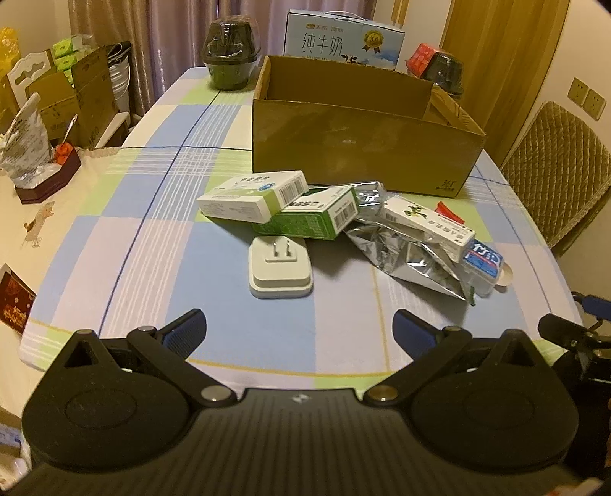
**Question:** Would shoving the silver foil pouch rightward bring it closer to the middle of the picture?
**Answer:** no

**Question:** Slicing the image top to bottom at a point between the white plug adapter and the silver foil pouch, would the white plug adapter be in the left or right half?
**Answer:** left

